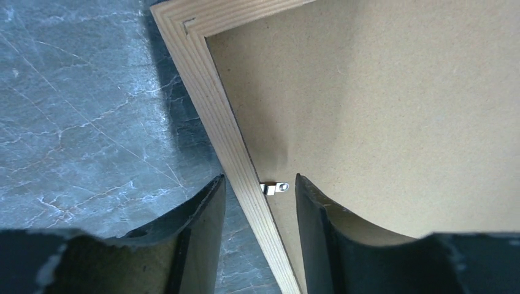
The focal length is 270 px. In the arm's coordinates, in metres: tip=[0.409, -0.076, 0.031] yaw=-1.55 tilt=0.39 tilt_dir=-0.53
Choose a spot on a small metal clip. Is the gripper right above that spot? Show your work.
Small metal clip: pixel (271, 188)
Where the gripper would land: (258, 172)
Offset right in the picture ~ 0.010 m
Offset up in the picture ~ -0.019 m
Picture right, in the arm's axes = (cos(yaw), sin(yaw)) = (cos(-1.55), sin(-1.55)) = (0.021, -1.000)
Picture up, in the arm's axes = (-sin(yaw), cos(yaw)) = (1.000, 0.021)
Move = offset right * picture right + offset up * picture up = 0.010 * (0.021, -1.000) + (-0.019) * (1.000, 0.021) = (-0.019, -0.010) m
Goal = tip + move = (0.409, -0.076) + (-0.019, -0.010) = (0.390, -0.086) m
Length of the move = sqrt((-0.019)**2 + (-0.010)**2) = 0.021 m
Lined up (within 0.02 m)? 0.021 >= 0.02, so no
